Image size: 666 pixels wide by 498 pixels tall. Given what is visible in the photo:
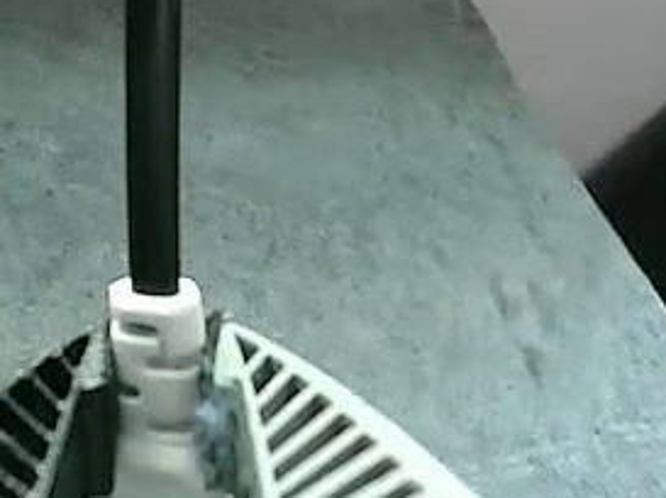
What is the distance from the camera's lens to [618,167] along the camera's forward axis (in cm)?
123.7

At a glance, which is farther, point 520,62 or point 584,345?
point 520,62

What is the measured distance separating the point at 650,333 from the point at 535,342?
0.338 feet

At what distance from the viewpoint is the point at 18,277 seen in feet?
1.136

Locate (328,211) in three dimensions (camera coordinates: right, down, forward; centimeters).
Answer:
(-0.2, -1.6, 47.9)

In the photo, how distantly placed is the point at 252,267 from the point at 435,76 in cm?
24.4

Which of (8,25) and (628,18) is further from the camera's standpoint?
(628,18)

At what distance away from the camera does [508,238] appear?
1.848 ft

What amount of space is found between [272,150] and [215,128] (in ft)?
0.096

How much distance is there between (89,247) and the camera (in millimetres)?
374

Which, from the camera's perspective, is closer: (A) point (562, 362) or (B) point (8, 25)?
(B) point (8, 25)

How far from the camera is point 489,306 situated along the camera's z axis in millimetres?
513

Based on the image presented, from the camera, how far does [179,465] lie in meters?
0.128

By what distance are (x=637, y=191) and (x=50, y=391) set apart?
4.096 feet

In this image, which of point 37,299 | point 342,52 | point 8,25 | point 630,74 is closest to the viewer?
point 37,299

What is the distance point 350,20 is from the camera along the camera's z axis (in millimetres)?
603

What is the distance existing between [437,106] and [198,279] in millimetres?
246

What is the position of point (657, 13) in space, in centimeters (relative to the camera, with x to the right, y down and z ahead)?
(26.2, -19.3, 93.3)

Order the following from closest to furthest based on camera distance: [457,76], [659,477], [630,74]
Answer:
[659,477] < [457,76] < [630,74]

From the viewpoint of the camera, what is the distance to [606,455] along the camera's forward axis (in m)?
0.499

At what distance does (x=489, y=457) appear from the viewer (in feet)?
1.465

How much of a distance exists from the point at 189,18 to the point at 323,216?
0.378 feet

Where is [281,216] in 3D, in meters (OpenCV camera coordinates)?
(-0.021, -0.014, 0.455)
